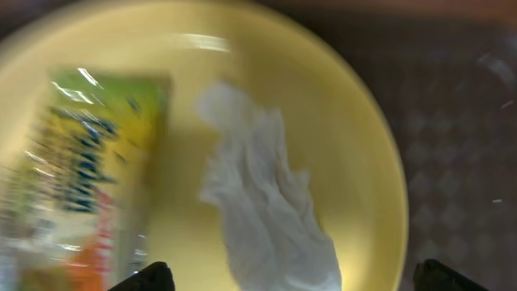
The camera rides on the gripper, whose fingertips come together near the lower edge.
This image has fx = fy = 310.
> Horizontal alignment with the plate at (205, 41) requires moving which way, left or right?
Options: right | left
left
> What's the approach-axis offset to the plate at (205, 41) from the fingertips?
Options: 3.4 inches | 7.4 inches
3.4 inches
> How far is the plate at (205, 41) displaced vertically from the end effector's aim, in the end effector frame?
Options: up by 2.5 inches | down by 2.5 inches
up by 2.5 inches
